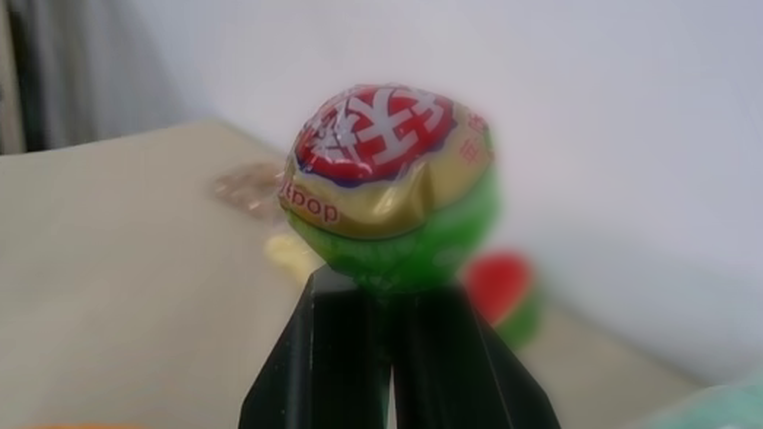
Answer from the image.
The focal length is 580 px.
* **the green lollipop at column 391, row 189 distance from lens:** 3 inches
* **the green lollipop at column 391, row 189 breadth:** 1 inch
